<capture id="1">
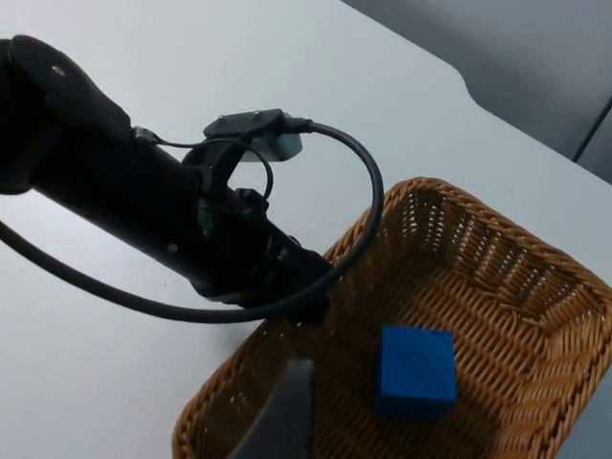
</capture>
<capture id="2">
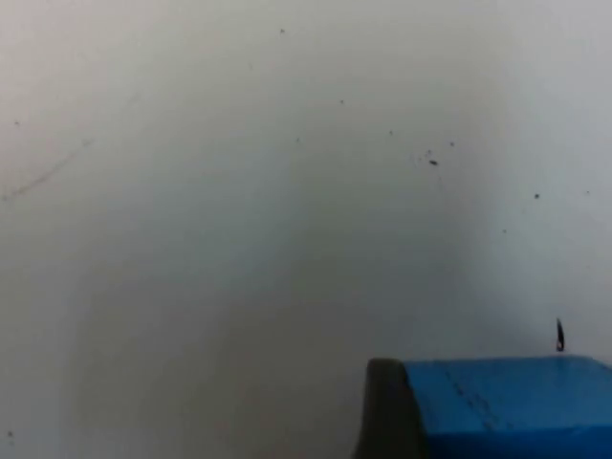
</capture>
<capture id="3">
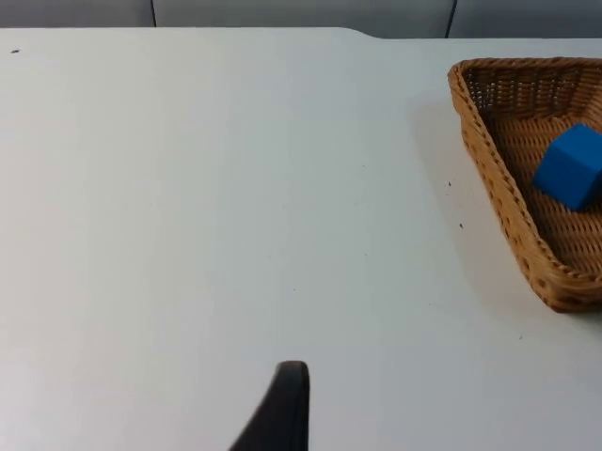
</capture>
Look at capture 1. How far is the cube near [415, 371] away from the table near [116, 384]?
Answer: Looks like 222 millimeters.
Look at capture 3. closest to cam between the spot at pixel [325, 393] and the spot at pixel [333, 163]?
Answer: The closer one is the spot at pixel [325, 393].
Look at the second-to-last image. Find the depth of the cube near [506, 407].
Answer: About 109 millimeters from the camera.
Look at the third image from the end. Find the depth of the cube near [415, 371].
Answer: It's about 384 millimeters away.
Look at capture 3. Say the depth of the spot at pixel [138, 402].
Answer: About 408 millimeters from the camera.
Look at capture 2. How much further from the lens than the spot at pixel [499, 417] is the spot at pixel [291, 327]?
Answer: Depth difference is 34 millimeters.
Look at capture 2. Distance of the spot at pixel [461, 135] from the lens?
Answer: It's roughly 137 millimeters from the lens.
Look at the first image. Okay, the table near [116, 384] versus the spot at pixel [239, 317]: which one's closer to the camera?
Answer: The closer one is the spot at pixel [239, 317].
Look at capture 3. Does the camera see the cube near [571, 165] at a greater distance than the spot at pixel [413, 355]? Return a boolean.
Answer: True
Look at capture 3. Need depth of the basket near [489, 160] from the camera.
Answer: Looks like 507 millimeters.
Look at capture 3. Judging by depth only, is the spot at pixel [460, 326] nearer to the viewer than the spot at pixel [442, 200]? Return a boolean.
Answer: True
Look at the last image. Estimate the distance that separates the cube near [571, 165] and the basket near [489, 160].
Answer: It's about 74 millimeters.
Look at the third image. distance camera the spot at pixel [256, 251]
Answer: Its depth is about 503 millimeters.
